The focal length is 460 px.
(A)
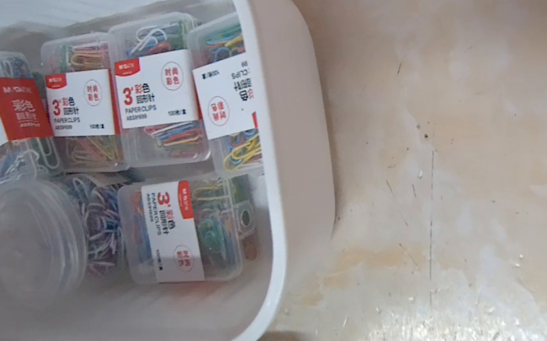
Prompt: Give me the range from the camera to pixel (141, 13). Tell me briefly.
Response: Estimated at 26.7 cm.

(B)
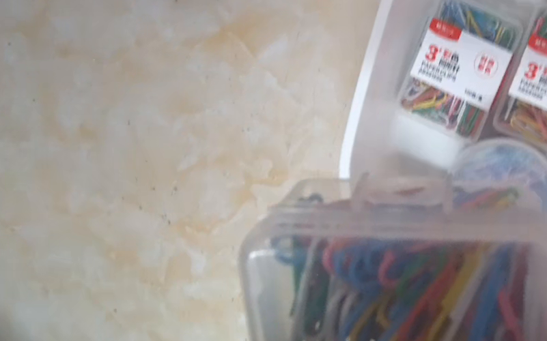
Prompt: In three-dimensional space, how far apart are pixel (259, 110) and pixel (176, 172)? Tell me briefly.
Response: Looks like 7.5 cm.

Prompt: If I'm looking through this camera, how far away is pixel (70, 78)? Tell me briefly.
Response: Looks like 38.4 cm.

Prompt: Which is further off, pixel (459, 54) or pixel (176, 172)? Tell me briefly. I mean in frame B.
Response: That would be pixel (176, 172).

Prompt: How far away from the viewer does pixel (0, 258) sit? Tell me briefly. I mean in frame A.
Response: Depth: 29.4 cm.

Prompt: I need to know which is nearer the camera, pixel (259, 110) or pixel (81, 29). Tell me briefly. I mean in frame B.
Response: Pixel (259, 110), I think.

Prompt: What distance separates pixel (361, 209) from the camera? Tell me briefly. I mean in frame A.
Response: I'd estimate 22.9 cm.

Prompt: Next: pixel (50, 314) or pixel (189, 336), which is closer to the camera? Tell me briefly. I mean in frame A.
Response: Pixel (189, 336).

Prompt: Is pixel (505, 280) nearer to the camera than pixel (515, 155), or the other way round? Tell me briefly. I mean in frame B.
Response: I'd say pixel (505, 280).

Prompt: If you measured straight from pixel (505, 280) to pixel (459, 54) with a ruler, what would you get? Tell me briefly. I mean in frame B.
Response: I'd say 19.4 cm.

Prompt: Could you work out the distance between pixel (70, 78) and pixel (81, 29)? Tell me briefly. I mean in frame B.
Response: roughly 3.4 cm

